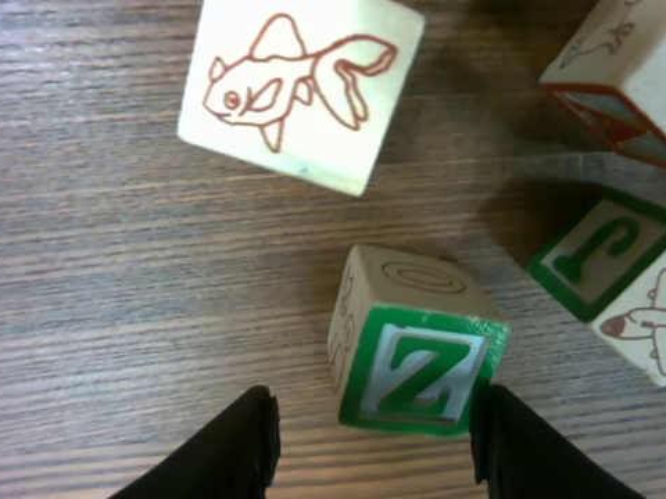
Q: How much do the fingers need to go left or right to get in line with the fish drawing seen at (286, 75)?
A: Left by 1.3 cm.
